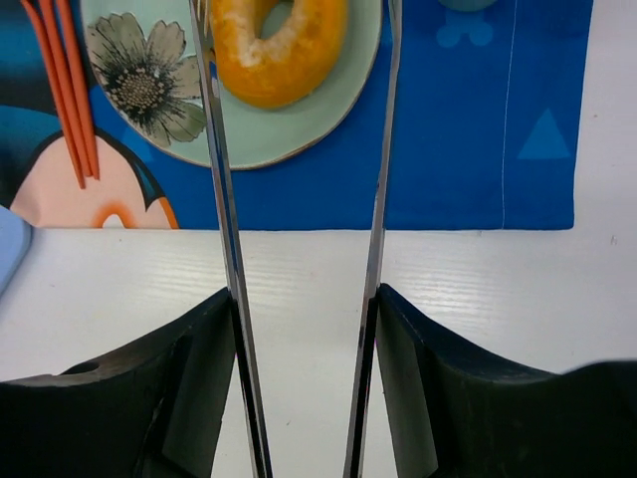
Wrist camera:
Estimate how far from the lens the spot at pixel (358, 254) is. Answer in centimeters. 29.2
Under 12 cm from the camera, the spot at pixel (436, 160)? No
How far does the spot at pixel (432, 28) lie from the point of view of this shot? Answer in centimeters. 25.9
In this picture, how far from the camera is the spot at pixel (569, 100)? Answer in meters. 0.259
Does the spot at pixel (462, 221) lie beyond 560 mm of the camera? No
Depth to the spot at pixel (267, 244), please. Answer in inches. 11.7
